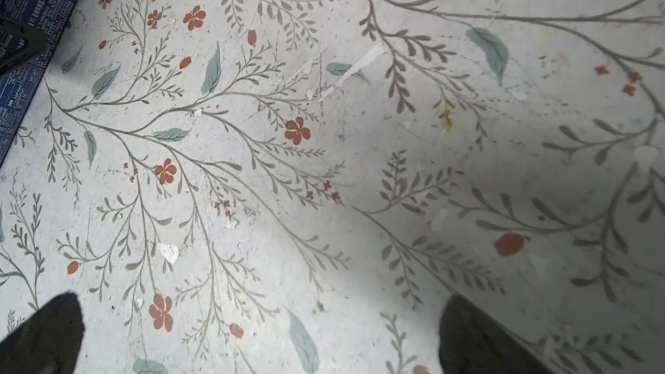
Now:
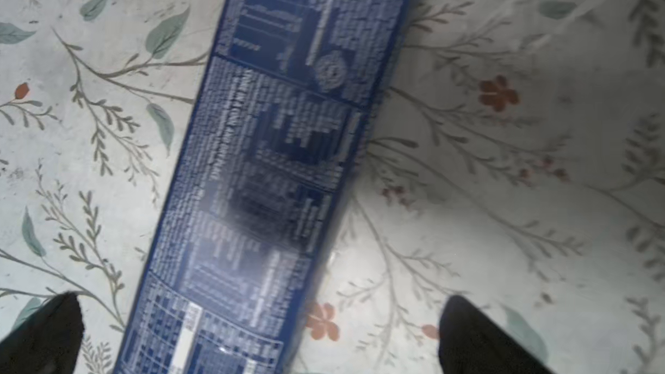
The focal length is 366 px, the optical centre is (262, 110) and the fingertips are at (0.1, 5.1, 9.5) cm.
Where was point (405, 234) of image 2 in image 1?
[226, 241]
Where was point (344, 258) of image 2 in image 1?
[184, 257]
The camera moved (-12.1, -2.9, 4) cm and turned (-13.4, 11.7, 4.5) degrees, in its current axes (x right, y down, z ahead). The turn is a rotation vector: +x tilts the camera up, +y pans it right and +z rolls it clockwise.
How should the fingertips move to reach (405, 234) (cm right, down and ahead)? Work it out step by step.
In image 1: (226, 241)
Lens distortion: small
With the camera's turn undone = (226, 241) rotated by (13.4, -11.7, -4.5) degrees = (159, 159)
Parallax in x = 159 - 405 = -246 px
Pixels from centre = 159 - 262 = -103 px
Depth = (focal length * move right - pixels from centre * move ahead) / parallax = (366 * (-12.1) - (-103) * 4) / (-246) = (-4428.6 - (-412)) / (-246) = -4016.6 / (-246) = 16.3 cm
Right of the camera ≈ 6.4 cm
Down from the camera ≈ 5.2 cm
Offset = (right, down, depth) - fingertips = (6.4, 5.2, 16.3) - (0.1, 5.1, 9.5) = (6.3, 0.1, 6.8) cm
Between the fingers? no
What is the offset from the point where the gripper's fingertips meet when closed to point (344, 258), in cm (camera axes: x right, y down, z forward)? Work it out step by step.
In image 1: (184, 257)
Lens distortion: small
With the camera's turn undone = (184, 257) rotated by (13.4, -11.7, -4.5) degrees = (118, 179)
Parallax in x = 118 - 344 = -226 px
Pixels from centre = 118 - 262 = -144 px
Depth = (focal length * move right - pixels from centre * move ahead) / parallax = (366 * (-12.1) - (-144) * 4) / (-226) = (-4428.6 - (-576)) / (-226) = -3852.6 / (-226) = 17.0 cm
Right of the camera ≈ 3.8 cm
Down from the camera ≈ 6.4 cm
Offset = (right, down, depth) - fingertips = (3.8, 6.4, 17.0) - (0.1, 5.1, 9.5) = (3.7, 1.3, 7.5) cm
Between the fingers? no
